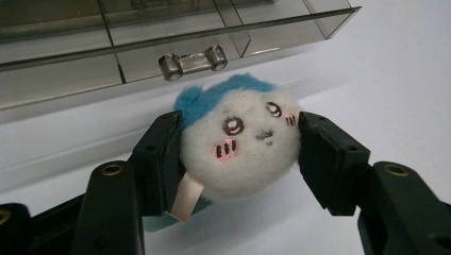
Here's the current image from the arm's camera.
A gripper closing on the round white plush toy needs an opening of about 4cm.
The depth at the round white plush toy is 8cm.
